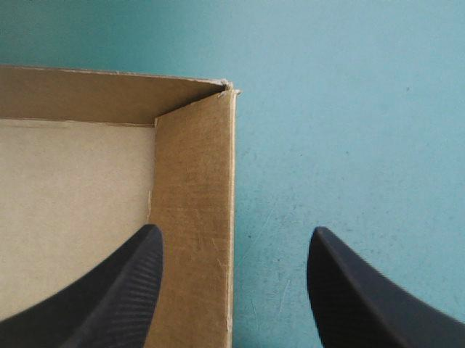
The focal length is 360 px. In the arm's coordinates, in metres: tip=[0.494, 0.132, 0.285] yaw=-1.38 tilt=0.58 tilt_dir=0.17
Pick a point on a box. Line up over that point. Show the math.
Box: pixel (88, 137)
Where the gripper would land: (230, 245)
Offset right in the image ≈ -0.125 m
Offset up in the image ≈ 0.087 m
Image right, in the arm's axes = (cos(yaw), sin(yaw)) = (cos(-1.38), sin(-1.38)) = (0.190, -0.982)
Image up, in the arm's axes = (-sin(yaw), cos(yaw)) = (0.982, 0.190)
Move = offset right × image right + offset up × image up = -0.125 × (0.190, -0.982) + 0.087 × (0.982, 0.190) = (0.062, 0.139) m
Target = tip + move = (0.494, 0.132) + (0.062, 0.139) = (0.556, 0.271) m
Distance to move = √(0.062² + 0.139²) = 0.152 m
Lined up already (within 0.02 m)? 0.152 ≥ 0.02, so no
